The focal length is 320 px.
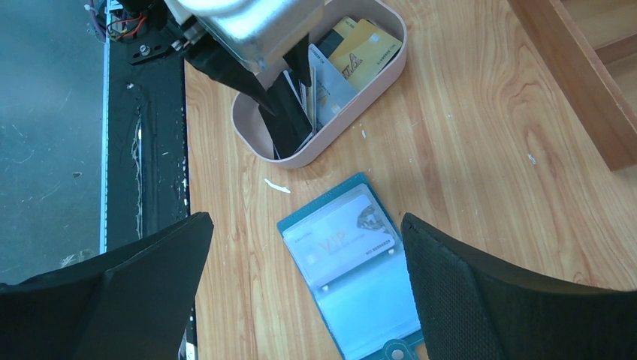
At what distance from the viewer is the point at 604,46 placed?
25.3cm

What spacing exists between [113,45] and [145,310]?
1.639 ft

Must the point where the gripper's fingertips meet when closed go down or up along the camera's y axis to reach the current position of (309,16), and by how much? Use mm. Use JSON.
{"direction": "up", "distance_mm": 81}

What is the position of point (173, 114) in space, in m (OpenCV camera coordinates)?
(-0.181, -0.081, 0.409)

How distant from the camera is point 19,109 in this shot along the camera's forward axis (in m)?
0.50

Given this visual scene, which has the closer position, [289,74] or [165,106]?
[289,74]

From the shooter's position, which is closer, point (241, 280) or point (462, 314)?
point (462, 314)

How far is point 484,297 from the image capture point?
2.95 inches

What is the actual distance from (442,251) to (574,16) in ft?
1.06

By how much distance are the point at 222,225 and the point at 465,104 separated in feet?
0.92

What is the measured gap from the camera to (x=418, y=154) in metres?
0.31

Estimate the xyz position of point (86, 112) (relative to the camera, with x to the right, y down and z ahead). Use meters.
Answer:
(-0.323, -0.094, 0.452)

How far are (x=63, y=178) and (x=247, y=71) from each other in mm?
390

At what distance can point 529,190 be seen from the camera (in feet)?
0.91

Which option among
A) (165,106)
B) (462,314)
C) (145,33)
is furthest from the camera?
(145,33)

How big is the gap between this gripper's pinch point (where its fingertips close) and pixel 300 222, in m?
0.17

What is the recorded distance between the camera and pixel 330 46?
334 millimetres

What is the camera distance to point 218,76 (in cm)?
17.1

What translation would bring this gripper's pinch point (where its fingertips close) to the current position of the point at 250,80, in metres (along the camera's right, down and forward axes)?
(-0.038, -0.085, 0.066)

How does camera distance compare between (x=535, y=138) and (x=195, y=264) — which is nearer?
(x=195, y=264)

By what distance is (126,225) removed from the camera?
39.2 centimetres

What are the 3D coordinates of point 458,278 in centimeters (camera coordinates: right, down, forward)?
(3.9, 2.8, 8.9)

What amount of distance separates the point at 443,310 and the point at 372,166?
0.754 ft

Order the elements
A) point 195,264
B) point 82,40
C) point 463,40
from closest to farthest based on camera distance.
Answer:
1. point 195,264
2. point 463,40
3. point 82,40

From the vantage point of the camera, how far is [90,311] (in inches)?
2.84

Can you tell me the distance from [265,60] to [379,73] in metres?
0.19

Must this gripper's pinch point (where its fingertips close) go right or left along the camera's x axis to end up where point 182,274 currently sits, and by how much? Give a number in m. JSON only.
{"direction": "left", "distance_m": 0.044}
